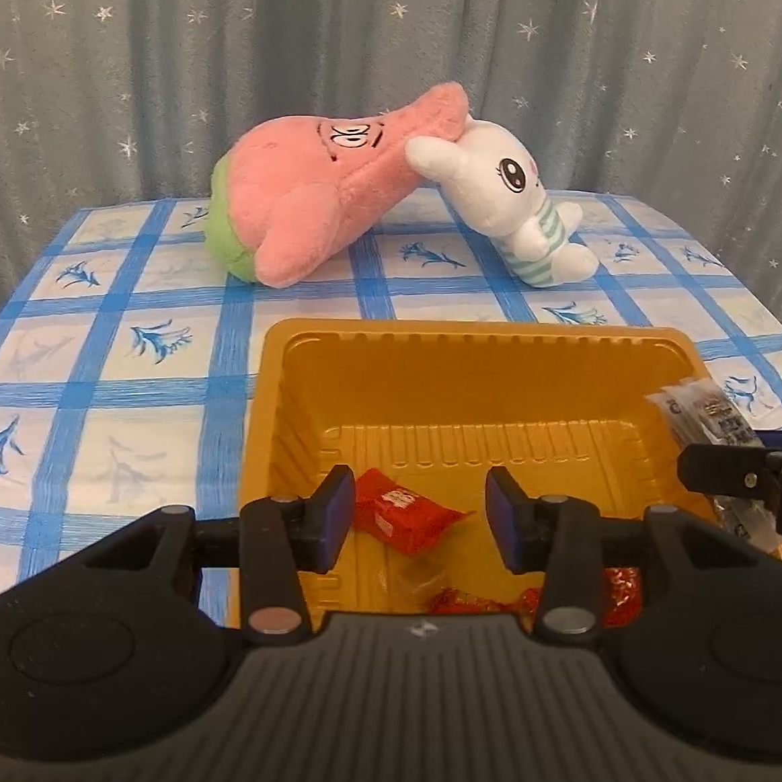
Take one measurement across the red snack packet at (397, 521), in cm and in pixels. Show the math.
True span ≈ 3.1 cm
Endpoints: (386, 545), (414, 491)
Apparent span = √((414 − 386)² + (545 − 491)²) = 61 px
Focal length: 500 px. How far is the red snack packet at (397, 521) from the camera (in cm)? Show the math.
Distance from the camera = focal length × true span / apparent span = 500 × 3.1 / 61 = 25.4 cm
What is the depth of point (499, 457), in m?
0.304
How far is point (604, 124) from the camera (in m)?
0.653
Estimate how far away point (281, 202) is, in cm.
34.5
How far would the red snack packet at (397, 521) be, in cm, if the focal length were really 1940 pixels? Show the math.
Distance from the camera = focal length × true span / apparent span = 1940 × 3.1 / 61 = 98.6 cm
